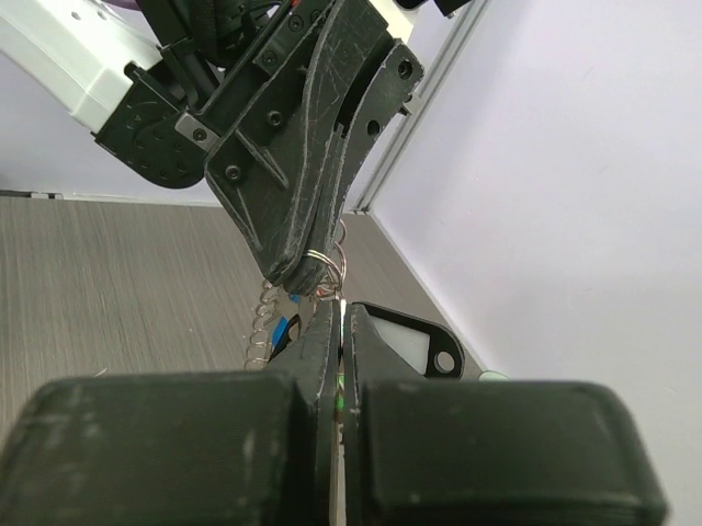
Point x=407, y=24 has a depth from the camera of 20.1 cm.
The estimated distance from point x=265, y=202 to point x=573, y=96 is 68.8 cm.
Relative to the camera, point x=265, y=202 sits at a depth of 16.2 cm.
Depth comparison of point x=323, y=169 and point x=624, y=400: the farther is point x=624, y=400.
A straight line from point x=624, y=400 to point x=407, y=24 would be 65.8 cm long.
